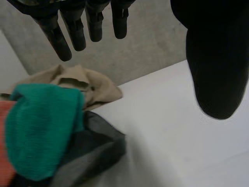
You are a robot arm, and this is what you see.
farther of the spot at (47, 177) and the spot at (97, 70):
the spot at (97, 70)
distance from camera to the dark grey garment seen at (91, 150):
9.4 inches
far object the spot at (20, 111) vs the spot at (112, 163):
the spot at (112, 163)
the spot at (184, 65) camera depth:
25.5 inches
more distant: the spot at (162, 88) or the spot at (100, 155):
the spot at (162, 88)
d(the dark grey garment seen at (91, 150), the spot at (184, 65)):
21.8 inches
